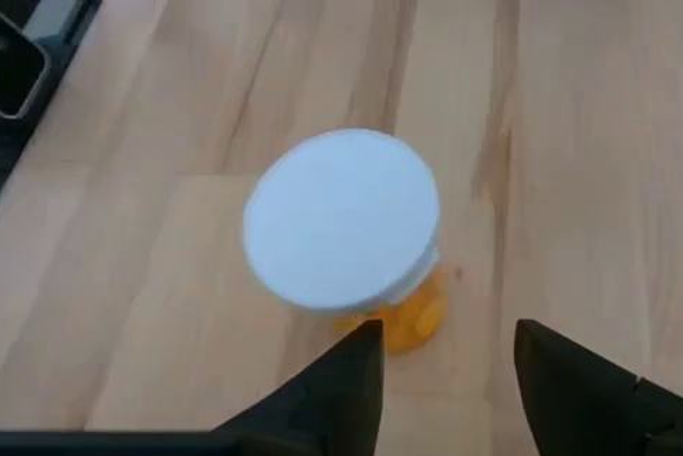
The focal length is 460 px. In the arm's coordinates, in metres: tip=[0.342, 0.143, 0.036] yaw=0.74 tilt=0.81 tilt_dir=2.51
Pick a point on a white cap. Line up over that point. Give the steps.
White cap: at (342, 218)
Going straight down, the gripper lands at: (464, 371)
Offset right in the picture ≈ -0.019 m
Offset up in the picture ≈ 0.022 m
Picture right, in the arm's axes = (cos(yaw), sin(yaw)) = (cos(0.74), sin(0.74)) = (0.738, 0.674)
Picture up, in the arm's axes = (-sin(yaw), cos(yaw)) = (-0.674, 0.738)
Move = offset right × picture right + offset up × picture up = -0.019 × (0.738, 0.674) + 0.022 × (-0.674, 0.738) = (-0.029, 0.003) m
New position = tip + move = (0.342, 0.143) + (-0.029, 0.003) = (0.313, 0.146) m
Distance to move = √((-0.029)² + 0.003²) = 0.029 m
Lined up already (within 0.02 m)? 0.029 ≥ 0.02, so no
